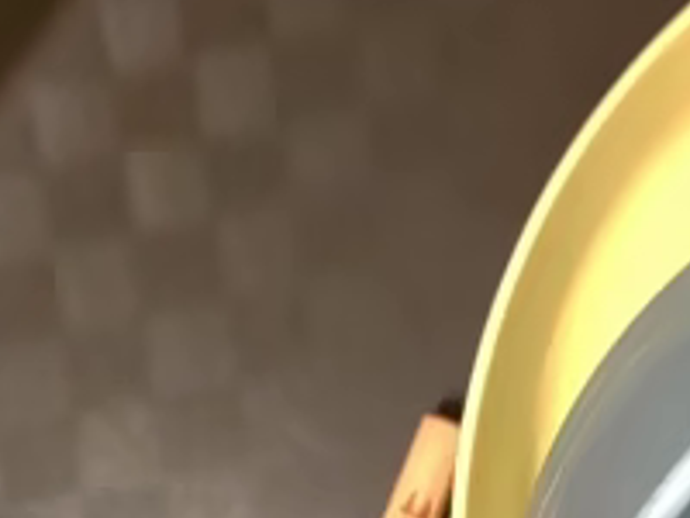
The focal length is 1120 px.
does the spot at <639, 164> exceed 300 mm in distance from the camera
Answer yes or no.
no
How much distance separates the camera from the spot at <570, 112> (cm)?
Looks like 15.9 cm.
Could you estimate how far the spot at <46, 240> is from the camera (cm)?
The depth is 17.3 cm.
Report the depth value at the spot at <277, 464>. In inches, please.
Maybe 6.3 in.
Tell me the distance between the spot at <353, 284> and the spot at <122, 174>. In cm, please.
Somewhere around 3.9 cm.
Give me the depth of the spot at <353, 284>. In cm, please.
16.2 cm.
